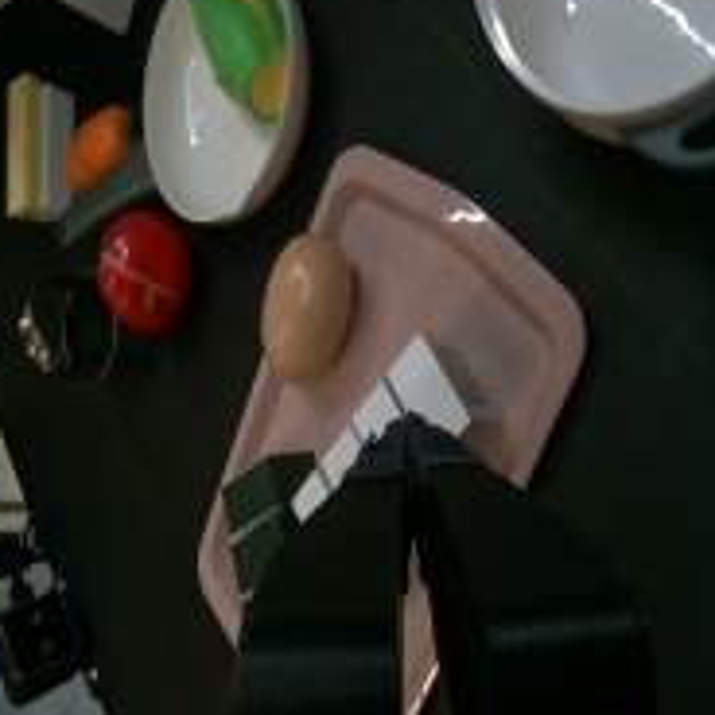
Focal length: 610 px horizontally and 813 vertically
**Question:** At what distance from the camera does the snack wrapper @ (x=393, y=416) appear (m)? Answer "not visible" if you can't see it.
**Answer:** not visible

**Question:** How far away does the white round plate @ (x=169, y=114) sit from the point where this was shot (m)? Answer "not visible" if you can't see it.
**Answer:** 0.387 m

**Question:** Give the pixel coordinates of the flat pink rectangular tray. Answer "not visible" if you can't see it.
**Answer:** (x=522, y=289)

